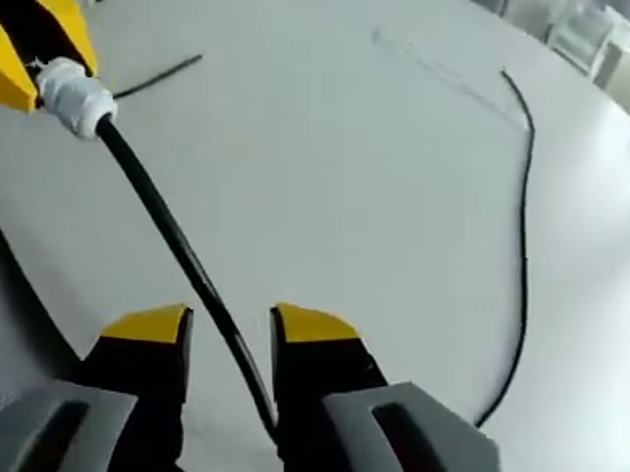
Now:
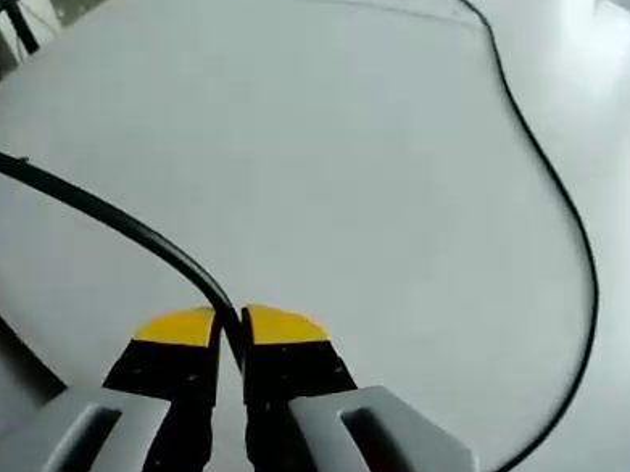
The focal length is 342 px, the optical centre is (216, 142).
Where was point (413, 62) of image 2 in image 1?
[457, 141]
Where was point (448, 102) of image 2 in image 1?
[475, 191]
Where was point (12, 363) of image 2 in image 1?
[14, 303]
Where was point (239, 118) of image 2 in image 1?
[293, 141]
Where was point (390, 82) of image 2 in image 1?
[432, 155]
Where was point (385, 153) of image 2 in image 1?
[409, 220]
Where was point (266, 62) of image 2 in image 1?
[330, 94]
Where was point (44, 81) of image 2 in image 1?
[111, 34]
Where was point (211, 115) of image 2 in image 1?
[269, 128]
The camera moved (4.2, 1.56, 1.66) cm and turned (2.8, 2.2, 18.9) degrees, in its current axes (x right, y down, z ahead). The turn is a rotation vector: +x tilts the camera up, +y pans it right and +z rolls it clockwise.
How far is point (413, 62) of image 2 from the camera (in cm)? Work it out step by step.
In image 1: (457, 141)
Lens distortion: too large to triangulate
Depth by eye ≈ 34.1 cm
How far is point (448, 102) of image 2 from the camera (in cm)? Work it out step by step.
In image 1: (475, 191)
Lens distortion: too large to triangulate
Depth by eye ≈ 28.6 cm
